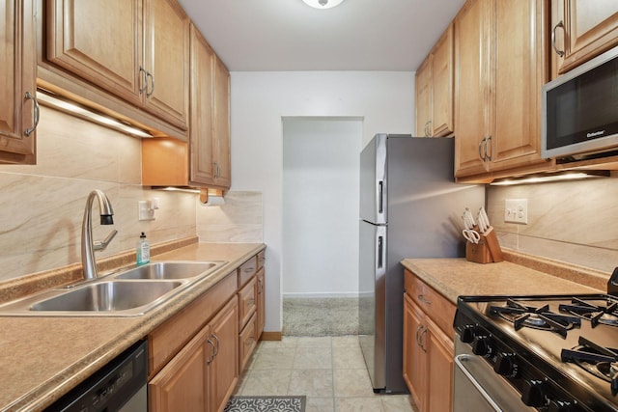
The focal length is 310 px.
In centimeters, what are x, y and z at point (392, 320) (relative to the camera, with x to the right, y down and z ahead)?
(52, 71, 190)

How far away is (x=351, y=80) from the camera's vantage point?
2.67 meters

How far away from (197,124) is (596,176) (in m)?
2.08

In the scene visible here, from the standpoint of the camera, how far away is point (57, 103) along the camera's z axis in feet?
3.80

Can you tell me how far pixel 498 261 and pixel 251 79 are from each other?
234 centimetres

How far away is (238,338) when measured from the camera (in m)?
1.88

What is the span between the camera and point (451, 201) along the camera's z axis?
190cm

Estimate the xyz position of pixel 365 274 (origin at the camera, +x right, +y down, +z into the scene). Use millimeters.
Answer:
(410, 497, 2221)

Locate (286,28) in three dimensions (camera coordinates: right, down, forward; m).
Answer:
(-0.15, -1.17, 2.02)

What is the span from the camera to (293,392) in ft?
6.45

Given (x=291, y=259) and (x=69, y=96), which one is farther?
(x=291, y=259)

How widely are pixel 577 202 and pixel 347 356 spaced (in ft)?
6.02

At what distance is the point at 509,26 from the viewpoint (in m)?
1.36

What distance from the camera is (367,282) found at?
85.1 inches

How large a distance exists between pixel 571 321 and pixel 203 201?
2238 millimetres

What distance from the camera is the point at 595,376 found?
2.05 feet

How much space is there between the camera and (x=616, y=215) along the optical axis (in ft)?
3.88

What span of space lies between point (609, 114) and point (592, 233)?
65 centimetres

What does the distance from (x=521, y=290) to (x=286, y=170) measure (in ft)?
9.61

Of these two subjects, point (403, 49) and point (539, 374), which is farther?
point (403, 49)

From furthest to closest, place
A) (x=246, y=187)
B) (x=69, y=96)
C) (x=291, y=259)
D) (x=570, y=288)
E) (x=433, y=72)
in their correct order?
(x=291, y=259)
(x=246, y=187)
(x=433, y=72)
(x=570, y=288)
(x=69, y=96)

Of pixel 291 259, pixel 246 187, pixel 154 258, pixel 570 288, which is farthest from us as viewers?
pixel 291 259

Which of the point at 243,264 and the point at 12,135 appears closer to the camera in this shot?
the point at 12,135
